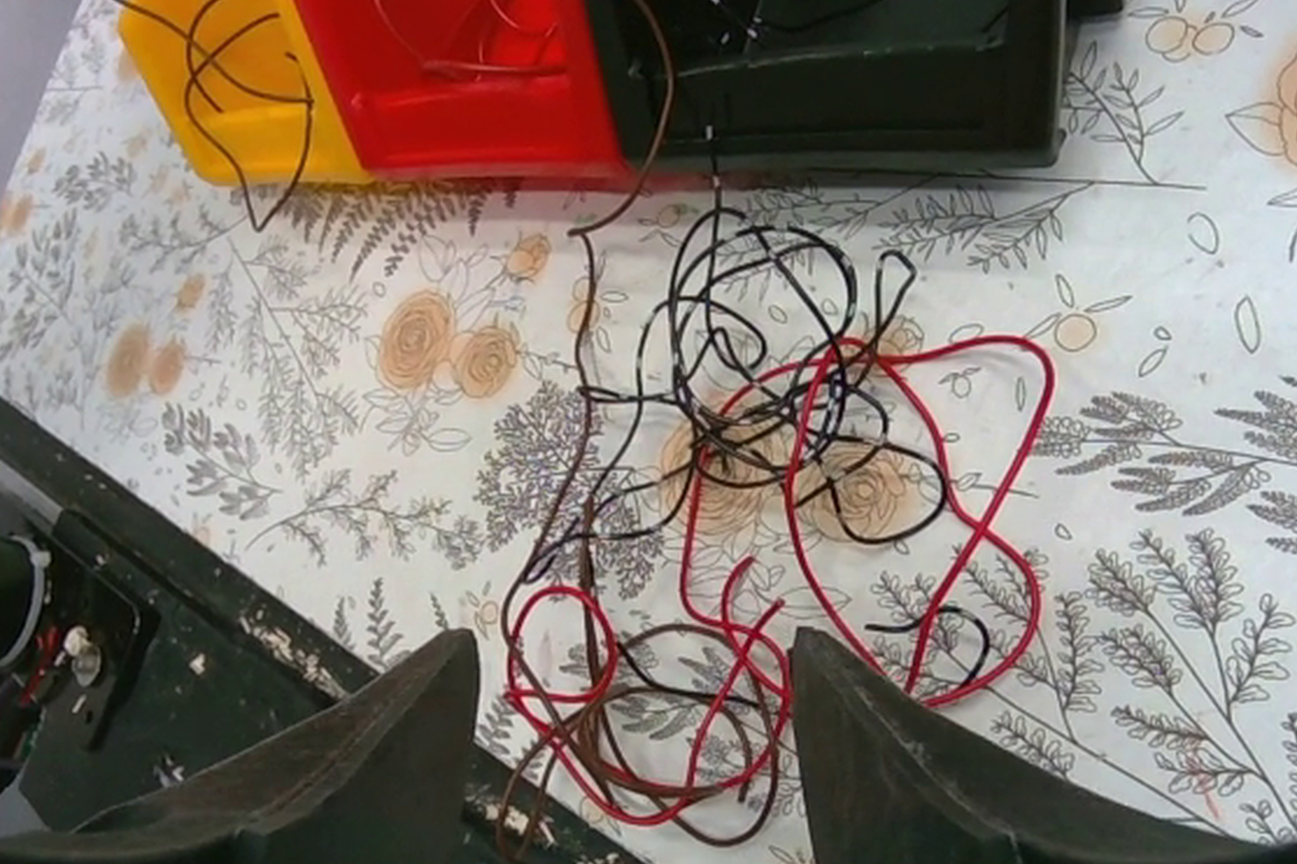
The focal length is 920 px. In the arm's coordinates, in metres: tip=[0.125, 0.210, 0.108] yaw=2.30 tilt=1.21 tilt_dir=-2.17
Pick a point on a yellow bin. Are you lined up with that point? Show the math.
Yellow bin: pixel (250, 24)
Spot straight below the gripper: (850, 700)
Offset right in the picture ≈ -0.236 m
Offset up in the picture ≈ 0.300 m
Picture right, in the arm's axes = (cos(yaw), sin(yaw)) = (cos(2.30), sin(2.30)) = (-0.666, 0.746)
Picture up, in the arm's axes = (-sin(yaw), cos(yaw)) = (-0.746, -0.666)
Move = offset right × picture right + offset up × picture up = -0.236 × (-0.666, 0.746) + 0.300 × (-0.746, -0.666) = (-0.067, -0.376) m
Target = tip + move = (0.125, 0.210) + (-0.067, -0.376) = (0.058, -0.166) m
Distance to move = √((-0.067)² + (-0.376)²) = 0.382 m
Lined up (within 0.02 m)? 0.382 ≥ 0.02, so no
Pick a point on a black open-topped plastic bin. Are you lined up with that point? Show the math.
Black open-topped plastic bin: pixel (944, 78)
Spot straight below the gripper: (850, 700)
Offset right in the picture ≈ 0.048 m
Offset up in the picture ≈ 0.132 m
Picture right, in the arm's axes = (cos(yaw), sin(yaw)) = (cos(2.30), sin(2.30)) = (-0.666, 0.746)
Picture up, in the arm's axes = (-sin(yaw), cos(yaw)) = (-0.746, -0.666)
Move = offset right × picture right + offset up × picture up = 0.048 × (-0.666, 0.746) + 0.132 × (-0.746, -0.666) = (-0.130, -0.052) m
Target = tip + move = (0.125, 0.210) + (-0.130, -0.052) = (-0.005, 0.158) m
Distance to move = √((-0.130)² + (-0.052)²) = 0.140 m
Lined up (within 0.02 m)? 0.140 ≥ 0.02, so no
